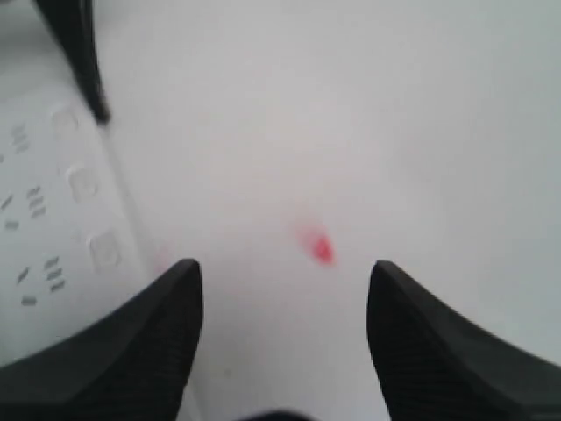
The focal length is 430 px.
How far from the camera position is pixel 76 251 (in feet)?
0.744

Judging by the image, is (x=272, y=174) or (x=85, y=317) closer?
(x=85, y=317)

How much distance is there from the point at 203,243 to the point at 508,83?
221 mm

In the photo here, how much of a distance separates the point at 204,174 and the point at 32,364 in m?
0.211

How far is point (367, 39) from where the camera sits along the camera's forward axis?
29.9cm

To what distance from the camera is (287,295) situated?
9.75 inches

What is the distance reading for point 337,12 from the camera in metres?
0.307

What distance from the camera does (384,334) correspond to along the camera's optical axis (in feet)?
0.340

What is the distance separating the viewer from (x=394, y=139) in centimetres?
27.6

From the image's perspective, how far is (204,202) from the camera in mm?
267

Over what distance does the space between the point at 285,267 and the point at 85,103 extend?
0.153 meters

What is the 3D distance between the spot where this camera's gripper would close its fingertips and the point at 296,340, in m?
0.130

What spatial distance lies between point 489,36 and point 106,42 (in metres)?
0.265

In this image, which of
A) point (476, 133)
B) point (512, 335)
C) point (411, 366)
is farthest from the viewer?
point (476, 133)

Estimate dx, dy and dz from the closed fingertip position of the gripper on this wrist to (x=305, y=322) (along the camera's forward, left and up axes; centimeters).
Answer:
(12.3, -1.3, -4.0)

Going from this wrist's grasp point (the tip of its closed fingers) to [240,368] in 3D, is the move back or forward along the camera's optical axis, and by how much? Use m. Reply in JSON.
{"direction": "forward", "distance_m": 0.115}

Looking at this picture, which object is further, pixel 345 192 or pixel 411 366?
pixel 345 192

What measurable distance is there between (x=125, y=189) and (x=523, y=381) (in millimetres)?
247

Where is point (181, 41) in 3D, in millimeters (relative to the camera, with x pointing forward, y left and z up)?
(305, 69, 105)

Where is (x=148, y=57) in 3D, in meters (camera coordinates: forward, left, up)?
(0.302, 0.091, 0.093)

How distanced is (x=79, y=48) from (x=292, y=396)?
21.8 cm

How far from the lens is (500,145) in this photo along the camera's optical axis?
273 mm

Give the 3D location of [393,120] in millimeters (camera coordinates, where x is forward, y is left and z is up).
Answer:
(280, -74, 46)

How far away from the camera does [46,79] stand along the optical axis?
29.9 centimetres

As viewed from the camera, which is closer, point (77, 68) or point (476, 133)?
point (77, 68)

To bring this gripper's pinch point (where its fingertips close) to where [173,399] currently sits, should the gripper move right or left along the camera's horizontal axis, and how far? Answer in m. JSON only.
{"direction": "left", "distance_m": 0.025}

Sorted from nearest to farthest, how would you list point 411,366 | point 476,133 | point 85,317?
point 411,366, point 85,317, point 476,133
